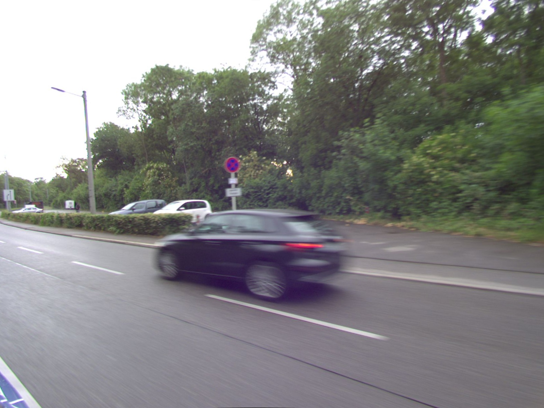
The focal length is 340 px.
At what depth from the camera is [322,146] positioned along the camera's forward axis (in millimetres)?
23450

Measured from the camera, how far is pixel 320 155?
23674mm

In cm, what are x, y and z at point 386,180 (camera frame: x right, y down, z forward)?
(582, -116, 1759)

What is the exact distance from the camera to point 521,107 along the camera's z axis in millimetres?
9595

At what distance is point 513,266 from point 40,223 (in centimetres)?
3302

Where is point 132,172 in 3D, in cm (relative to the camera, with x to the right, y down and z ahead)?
(-2181, -473, 5205)

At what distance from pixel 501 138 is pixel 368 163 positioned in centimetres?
547

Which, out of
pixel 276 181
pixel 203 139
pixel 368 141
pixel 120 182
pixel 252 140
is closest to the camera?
pixel 368 141

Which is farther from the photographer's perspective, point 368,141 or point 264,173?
point 264,173

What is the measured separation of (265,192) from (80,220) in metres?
13.4

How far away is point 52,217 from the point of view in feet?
84.5

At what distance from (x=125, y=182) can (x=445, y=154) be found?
42.7 metres

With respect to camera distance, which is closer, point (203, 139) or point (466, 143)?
point (466, 143)

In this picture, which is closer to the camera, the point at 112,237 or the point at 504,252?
the point at 504,252

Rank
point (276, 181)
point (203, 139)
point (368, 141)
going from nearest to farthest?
point (368, 141) → point (276, 181) → point (203, 139)

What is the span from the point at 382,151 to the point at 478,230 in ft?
19.7

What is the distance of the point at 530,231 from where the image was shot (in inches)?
415

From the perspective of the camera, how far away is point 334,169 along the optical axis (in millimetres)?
22259

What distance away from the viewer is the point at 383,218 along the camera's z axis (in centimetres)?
1813

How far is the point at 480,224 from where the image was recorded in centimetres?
1251

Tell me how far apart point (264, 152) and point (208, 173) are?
22.1ft

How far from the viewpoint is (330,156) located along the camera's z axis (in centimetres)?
2310

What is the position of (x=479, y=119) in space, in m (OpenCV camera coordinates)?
(10.31, -4.09, 17.33)
